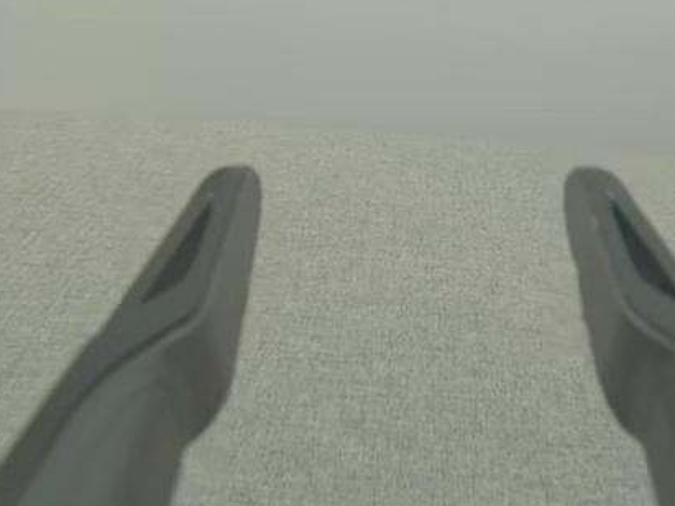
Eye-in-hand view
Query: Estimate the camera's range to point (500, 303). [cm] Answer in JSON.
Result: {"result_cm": 30.9}
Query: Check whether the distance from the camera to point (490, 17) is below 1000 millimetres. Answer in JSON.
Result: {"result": true}
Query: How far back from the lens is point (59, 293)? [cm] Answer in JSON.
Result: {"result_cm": 32.2}
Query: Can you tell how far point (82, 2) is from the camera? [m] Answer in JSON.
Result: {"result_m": 0.746}
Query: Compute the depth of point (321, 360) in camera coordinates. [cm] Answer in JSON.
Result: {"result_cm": 28.6}
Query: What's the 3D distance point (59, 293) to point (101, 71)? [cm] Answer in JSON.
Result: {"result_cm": 51.4}
